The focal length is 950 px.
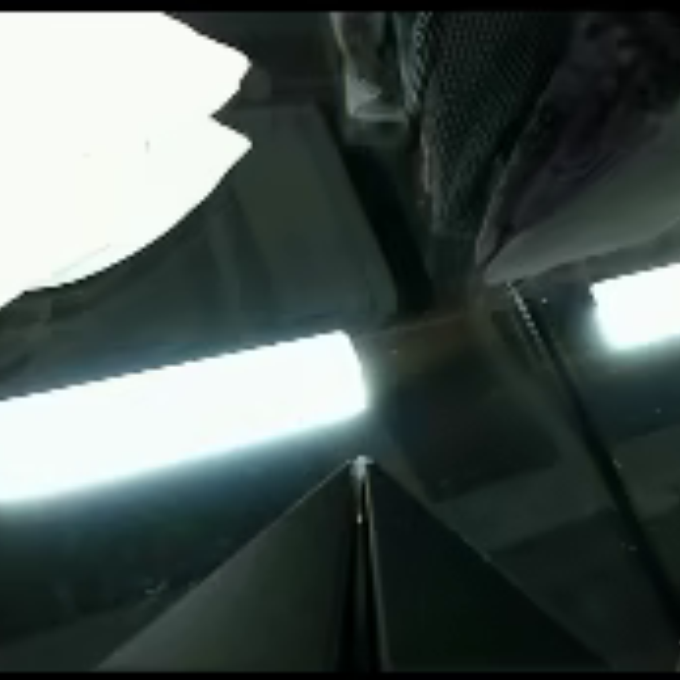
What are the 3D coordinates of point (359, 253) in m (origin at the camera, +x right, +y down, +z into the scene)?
(0.013, -0.055, 0.607)

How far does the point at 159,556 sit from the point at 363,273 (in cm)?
22.3

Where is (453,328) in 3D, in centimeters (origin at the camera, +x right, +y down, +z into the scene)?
(7.3, -0.8, 61.0)

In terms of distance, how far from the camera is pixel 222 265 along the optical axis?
570mm

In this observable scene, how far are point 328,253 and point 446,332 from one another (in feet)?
0.297

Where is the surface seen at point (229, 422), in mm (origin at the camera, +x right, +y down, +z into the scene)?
(-61, 46, 522)

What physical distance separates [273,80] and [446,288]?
0.189 m

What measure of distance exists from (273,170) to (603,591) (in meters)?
0.337

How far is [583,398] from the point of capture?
2.003ft

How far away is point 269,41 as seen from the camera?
26.43 inches

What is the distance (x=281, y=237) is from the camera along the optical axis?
59.2 centimetres

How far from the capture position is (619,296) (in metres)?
0.668

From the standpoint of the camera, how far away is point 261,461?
1.701ft

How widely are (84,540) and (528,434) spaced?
0.282m

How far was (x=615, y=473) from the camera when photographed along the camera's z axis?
60.1 cm

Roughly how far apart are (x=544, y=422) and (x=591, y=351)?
68 millimetres

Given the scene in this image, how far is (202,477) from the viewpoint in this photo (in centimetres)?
50.3

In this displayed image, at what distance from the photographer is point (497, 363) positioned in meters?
0.608
